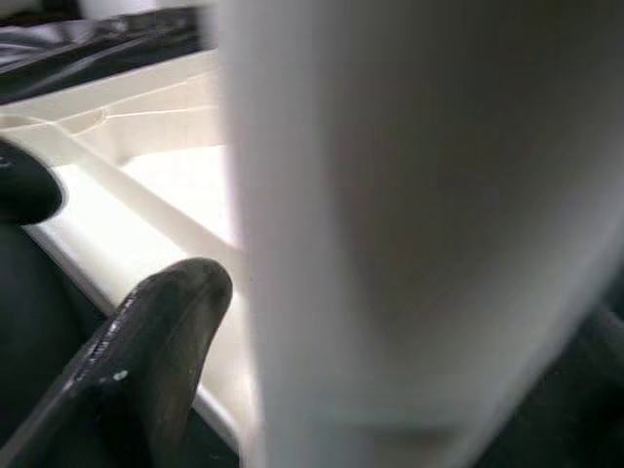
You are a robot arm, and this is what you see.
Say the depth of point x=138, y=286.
3.5 inches
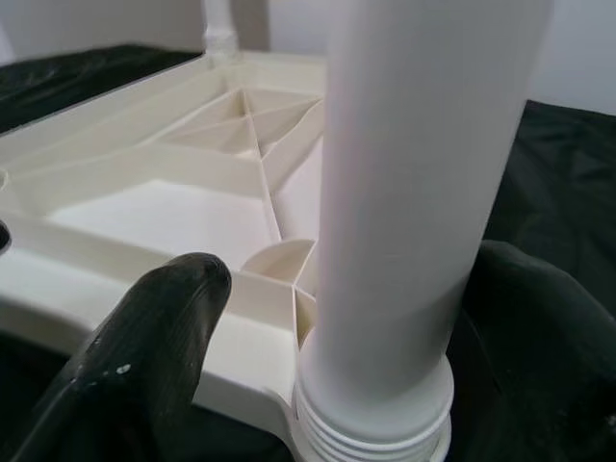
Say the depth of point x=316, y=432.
3.9 inches
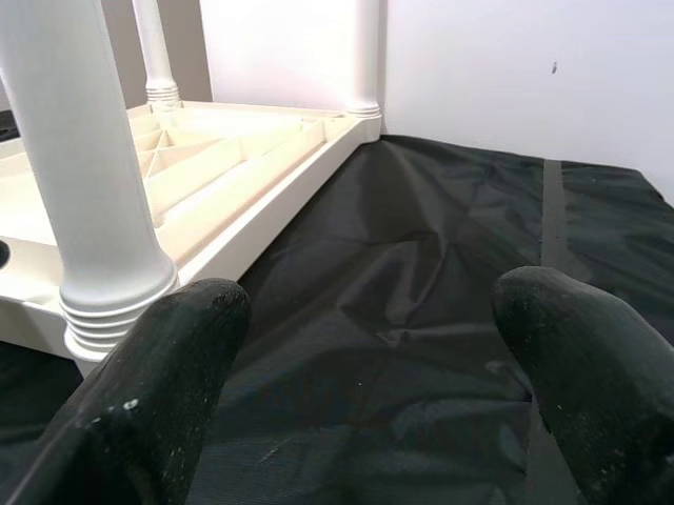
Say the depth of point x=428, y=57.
19.5 inches
